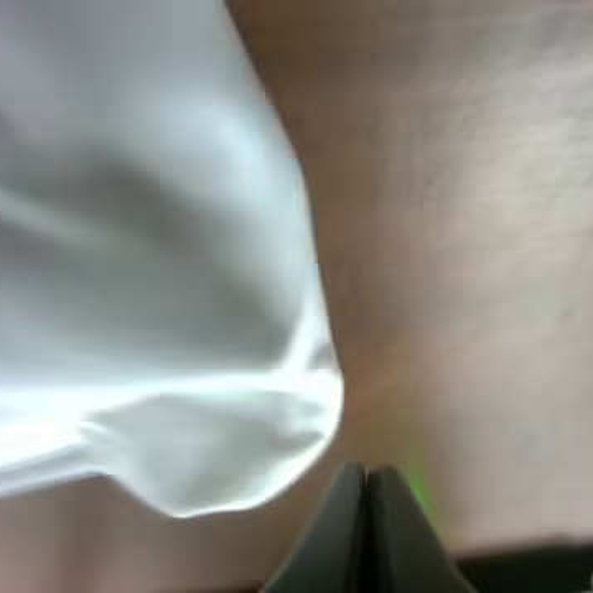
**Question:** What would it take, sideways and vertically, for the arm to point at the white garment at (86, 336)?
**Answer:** left: 6.1 centimetres, then up: 1.5 centimetres

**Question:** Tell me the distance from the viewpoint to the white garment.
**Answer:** approx. 11.6 centimetres

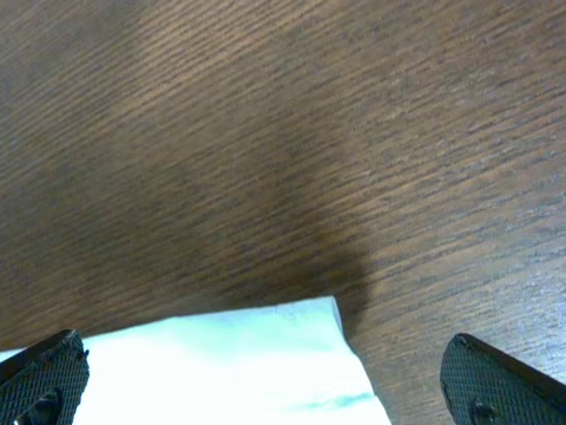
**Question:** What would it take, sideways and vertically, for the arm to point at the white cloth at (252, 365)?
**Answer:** left: 0.4 centimetres, then down: 3.7 centimetres

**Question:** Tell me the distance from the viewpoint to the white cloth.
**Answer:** approx. 13.8 centimetres

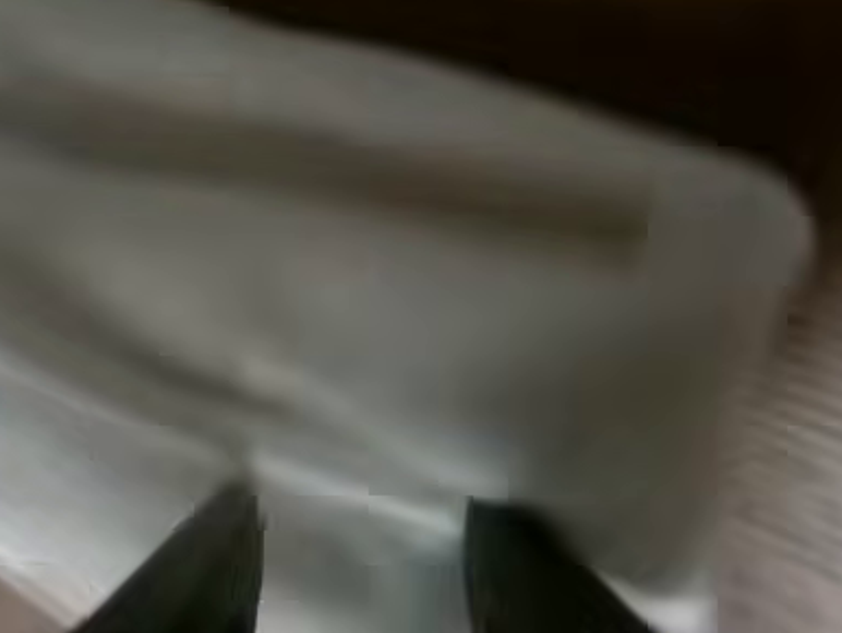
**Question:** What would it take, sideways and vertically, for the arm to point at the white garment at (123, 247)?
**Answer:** left: 4.0 centimetres, then up: 2.3 centimetres

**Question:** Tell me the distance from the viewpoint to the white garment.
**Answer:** approx. 11.8 centimetres

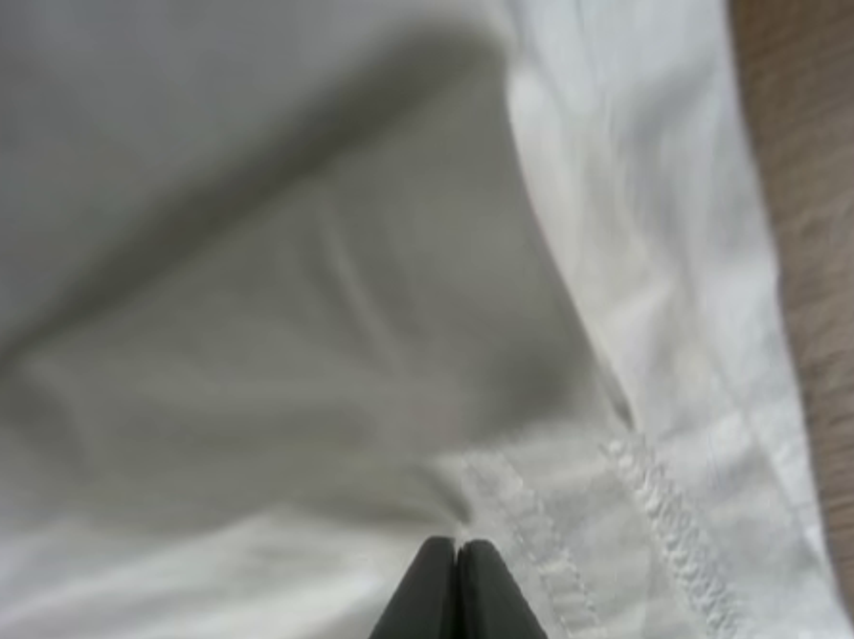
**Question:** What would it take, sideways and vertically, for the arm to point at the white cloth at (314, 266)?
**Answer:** left: 1.9 centimetres, then up: 4.5 centimetres

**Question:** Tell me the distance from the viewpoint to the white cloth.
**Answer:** approx. 8.6 centimetres

